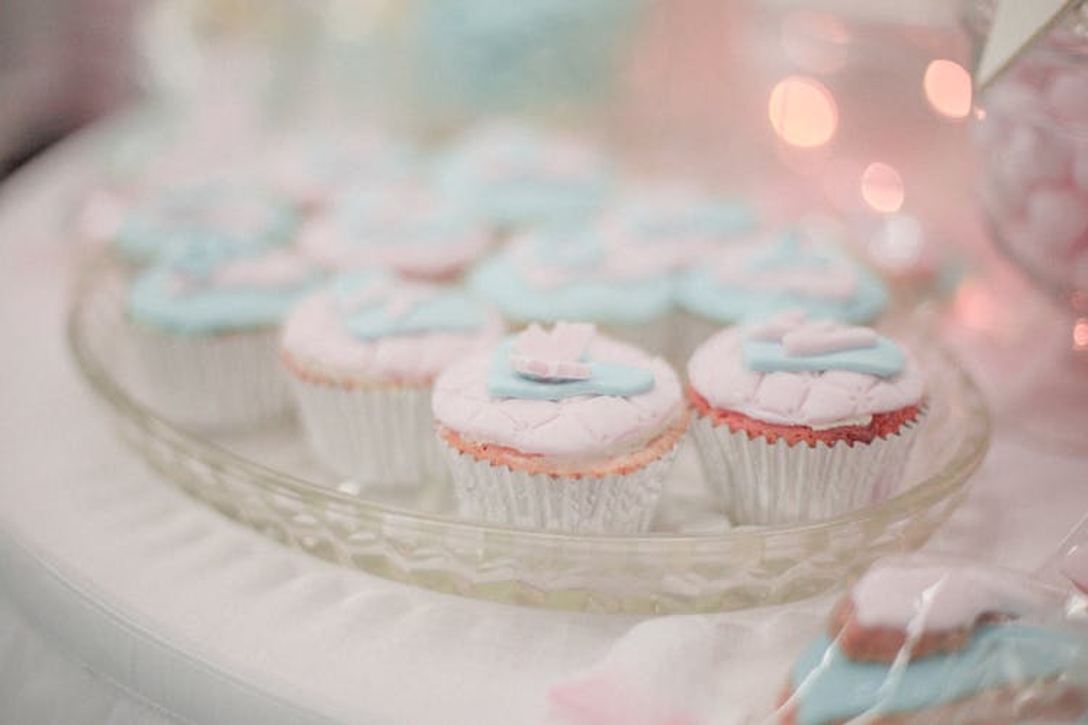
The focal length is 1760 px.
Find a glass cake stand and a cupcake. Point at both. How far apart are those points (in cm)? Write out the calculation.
Glass cake stand: at (533, 558), depth ≈ 47.5 cm
Cupcake: at (559, 432), depth ≈ 48.6 cm
Offset in the image plane ≈ 3.4 cm
Depth offset = 48.6 − 47.5 = 1.1 cm
Straight-line distance = √(offset in the image plane² + depth offset²) = √(3.4² + 1.1²) = 3.6 cm
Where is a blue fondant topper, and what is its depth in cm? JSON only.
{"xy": [566, 387], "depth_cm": 49.5}
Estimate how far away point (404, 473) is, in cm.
57.4
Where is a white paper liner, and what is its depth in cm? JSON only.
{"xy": [557, 495], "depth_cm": 49.4}
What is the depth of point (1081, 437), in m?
0.555
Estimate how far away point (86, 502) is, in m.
0.534
